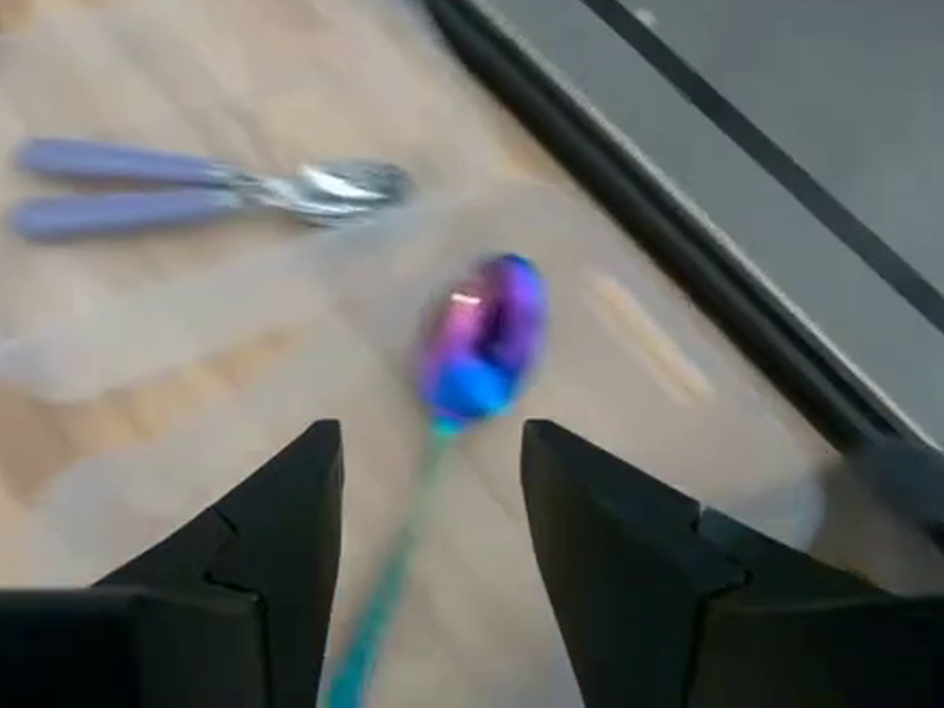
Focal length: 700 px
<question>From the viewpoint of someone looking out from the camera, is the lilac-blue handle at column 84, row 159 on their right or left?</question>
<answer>Left</answer>
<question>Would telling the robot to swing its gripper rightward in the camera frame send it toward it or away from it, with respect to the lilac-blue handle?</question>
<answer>Away from it</answer>
